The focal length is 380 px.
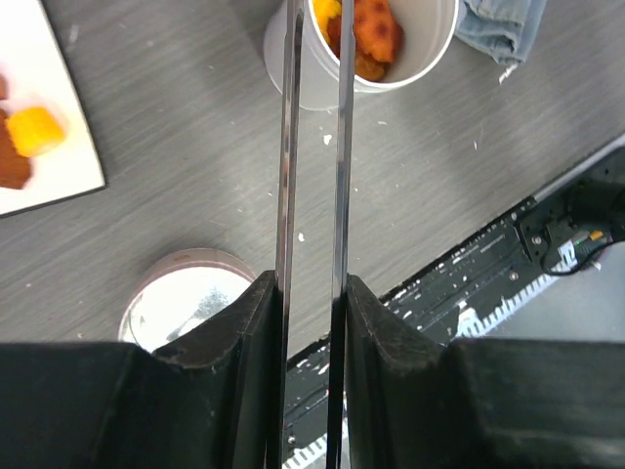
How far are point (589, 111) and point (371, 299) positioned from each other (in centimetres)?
53.7

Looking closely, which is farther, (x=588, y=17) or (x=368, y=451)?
(x=588, y=17)

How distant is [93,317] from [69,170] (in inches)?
5.60

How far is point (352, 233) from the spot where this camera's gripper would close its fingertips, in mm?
284

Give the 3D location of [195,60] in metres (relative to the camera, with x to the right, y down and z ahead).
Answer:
(-0.108, -0.162, 0.349)

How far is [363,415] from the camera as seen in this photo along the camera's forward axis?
0.08 meters

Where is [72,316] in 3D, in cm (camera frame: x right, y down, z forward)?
(-23.0, 7.6, 36.3)

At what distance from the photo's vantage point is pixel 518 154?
0.47 meters

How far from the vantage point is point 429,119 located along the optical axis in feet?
1.40

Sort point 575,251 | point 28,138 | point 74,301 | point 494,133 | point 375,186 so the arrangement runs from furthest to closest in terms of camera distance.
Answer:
point 575,251 → point 494,133 → point 375,186 → point 74,301 → point 28,138

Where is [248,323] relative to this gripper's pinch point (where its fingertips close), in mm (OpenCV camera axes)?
(-13, 4, -56)

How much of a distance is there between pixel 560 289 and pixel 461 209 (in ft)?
0.69

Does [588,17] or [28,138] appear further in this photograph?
[588,17]

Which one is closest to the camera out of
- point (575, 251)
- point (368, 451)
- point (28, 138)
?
point (368, 451)

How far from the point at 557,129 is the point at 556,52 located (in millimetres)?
91

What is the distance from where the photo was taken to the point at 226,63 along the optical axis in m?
0.36

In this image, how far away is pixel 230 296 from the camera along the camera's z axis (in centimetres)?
36.1

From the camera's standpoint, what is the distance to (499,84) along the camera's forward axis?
445mm

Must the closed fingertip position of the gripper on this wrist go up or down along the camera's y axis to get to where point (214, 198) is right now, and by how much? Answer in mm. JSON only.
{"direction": "up", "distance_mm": 54}

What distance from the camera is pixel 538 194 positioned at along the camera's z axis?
0.49 metres

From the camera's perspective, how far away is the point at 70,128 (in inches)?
12.46

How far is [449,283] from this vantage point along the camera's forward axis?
48.0 centimetres

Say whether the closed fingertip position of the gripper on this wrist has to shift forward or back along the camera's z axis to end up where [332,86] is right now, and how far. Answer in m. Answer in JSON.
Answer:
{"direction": "forward", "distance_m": 0.130}

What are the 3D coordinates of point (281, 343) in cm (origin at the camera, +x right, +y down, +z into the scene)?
(-1.0, 3.6, 12.8)

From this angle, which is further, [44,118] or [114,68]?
[114,68]

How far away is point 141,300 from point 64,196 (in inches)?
4.31

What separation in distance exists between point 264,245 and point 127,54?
0.21 meters
